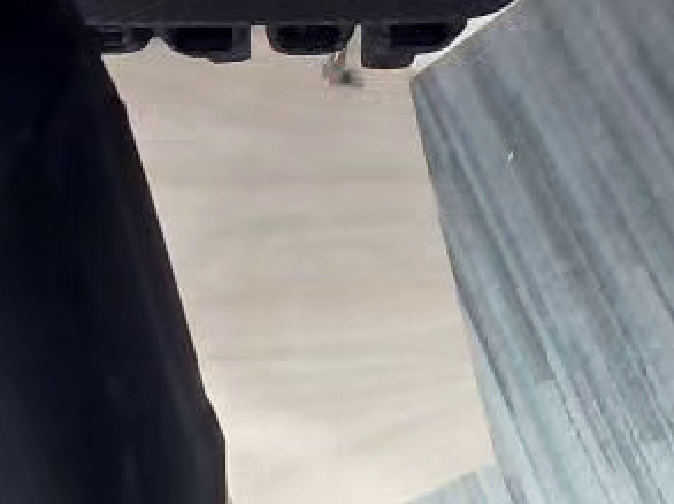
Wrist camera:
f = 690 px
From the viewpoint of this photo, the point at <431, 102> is 0.861 meters away.
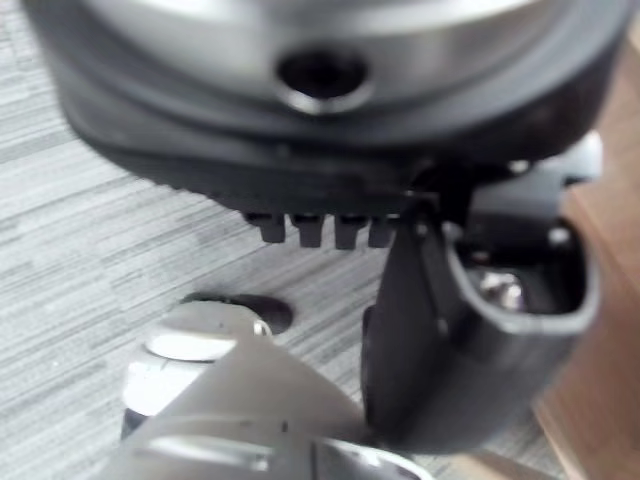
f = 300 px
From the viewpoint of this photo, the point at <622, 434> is 0.617 meters away.
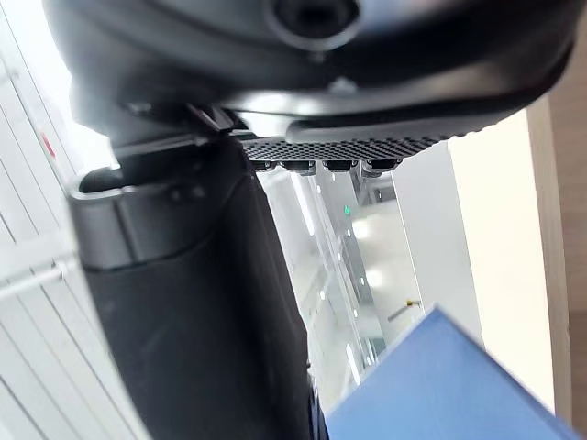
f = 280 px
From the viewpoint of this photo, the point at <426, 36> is 0.045 meters away.
